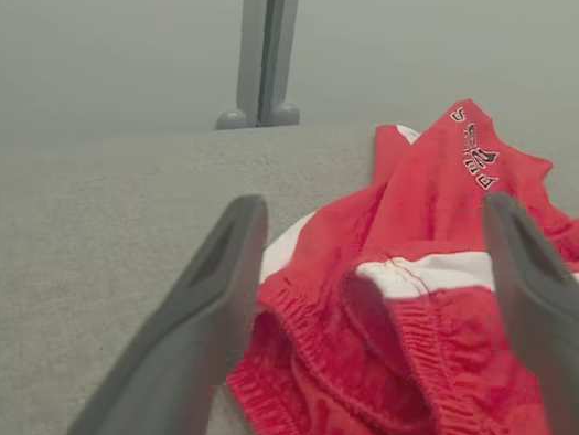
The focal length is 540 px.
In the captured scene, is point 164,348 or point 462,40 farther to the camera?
point 462,40

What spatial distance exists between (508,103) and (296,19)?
16.94 inches

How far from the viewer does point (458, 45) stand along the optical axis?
2.623 ft

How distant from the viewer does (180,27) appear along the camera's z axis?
63.3 cm

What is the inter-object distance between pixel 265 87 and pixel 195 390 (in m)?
0.683

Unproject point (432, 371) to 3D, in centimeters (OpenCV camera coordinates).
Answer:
(4.8, 5.1, 18.1)

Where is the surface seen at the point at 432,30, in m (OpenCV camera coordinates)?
(0.211, -0.278, 0.765)

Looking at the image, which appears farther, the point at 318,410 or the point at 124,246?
the point at 124,246

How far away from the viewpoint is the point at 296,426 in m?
0.200

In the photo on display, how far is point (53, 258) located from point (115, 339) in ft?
0.201

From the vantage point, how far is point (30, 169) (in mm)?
338

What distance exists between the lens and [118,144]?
37.4cm

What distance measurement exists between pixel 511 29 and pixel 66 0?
0.633 metres

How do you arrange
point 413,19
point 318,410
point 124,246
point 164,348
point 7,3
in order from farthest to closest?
point 413,19 > point 7,3 > point 124,246 > point 318,410 > point 164,348

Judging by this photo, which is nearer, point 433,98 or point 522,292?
point 522,292

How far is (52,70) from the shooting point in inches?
24.07

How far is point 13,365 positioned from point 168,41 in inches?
19.35

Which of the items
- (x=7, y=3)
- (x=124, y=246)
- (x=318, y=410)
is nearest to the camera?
(x=318, y=410)

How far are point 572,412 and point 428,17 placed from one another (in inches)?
30.45

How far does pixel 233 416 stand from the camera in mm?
210

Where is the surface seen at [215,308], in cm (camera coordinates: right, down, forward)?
(-1.0, 1.3, 8.2)

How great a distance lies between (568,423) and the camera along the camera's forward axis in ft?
0.214

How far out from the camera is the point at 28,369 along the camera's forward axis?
22.1cm
